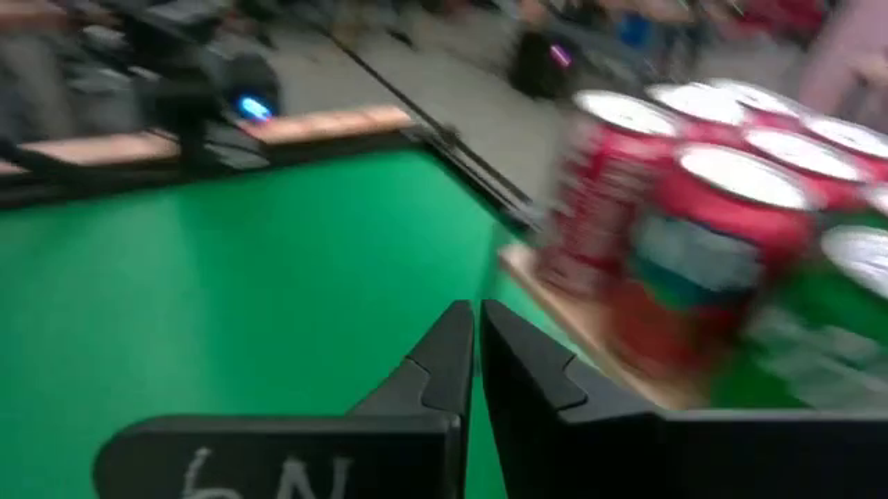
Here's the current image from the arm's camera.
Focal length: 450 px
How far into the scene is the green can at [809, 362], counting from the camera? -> 16.0 centimetres.
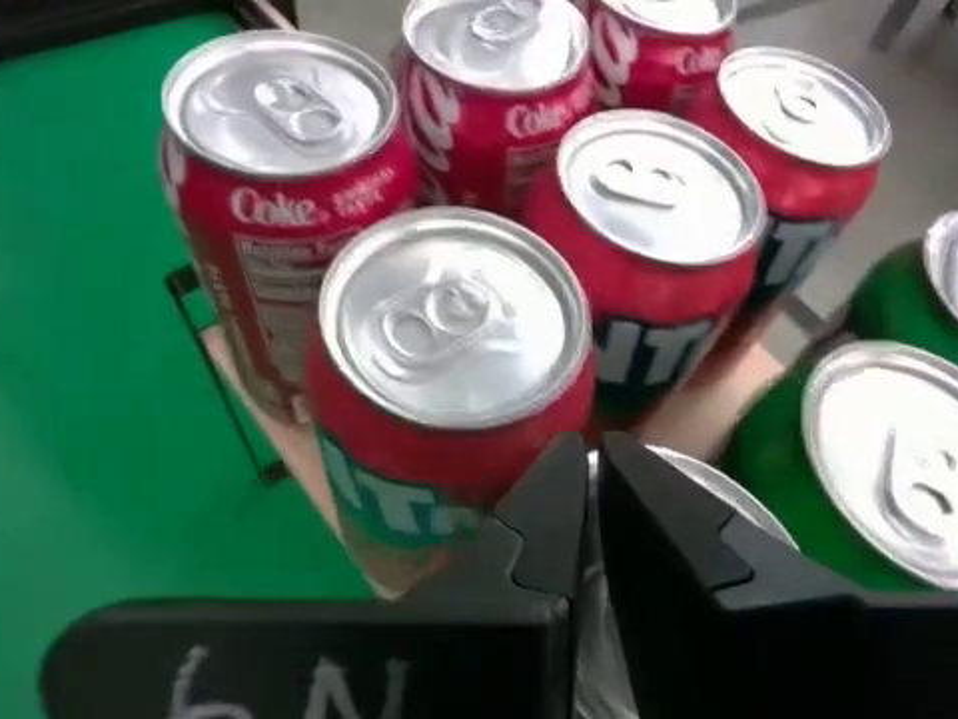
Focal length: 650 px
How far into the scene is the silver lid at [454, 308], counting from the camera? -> 13.0 centimetres.
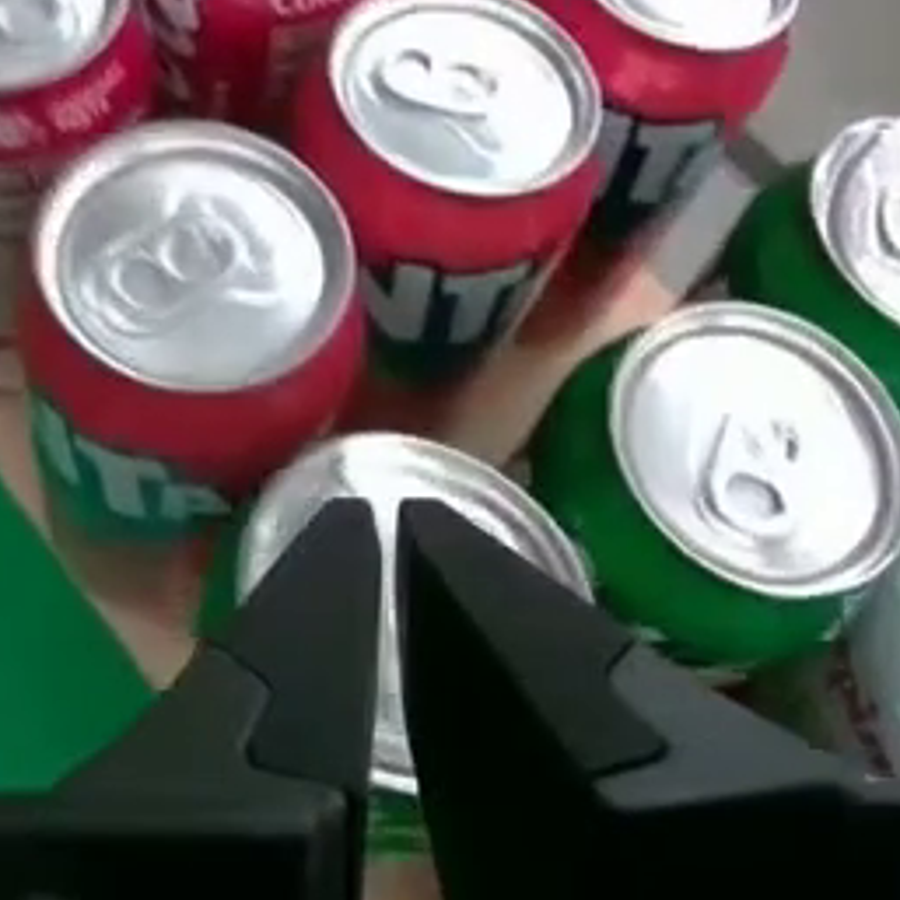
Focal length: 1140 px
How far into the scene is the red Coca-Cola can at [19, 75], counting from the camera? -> 20.6 centimetres.
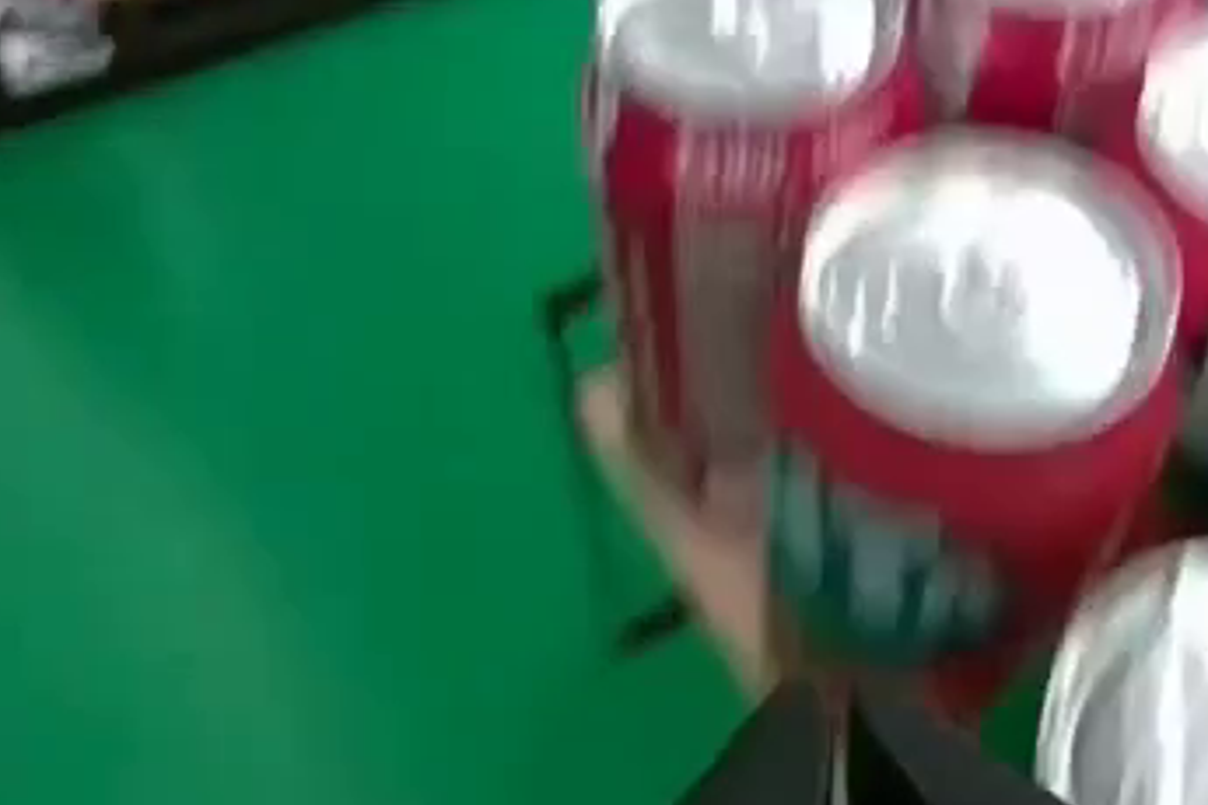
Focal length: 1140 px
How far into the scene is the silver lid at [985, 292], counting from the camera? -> 16.2 centimetres.
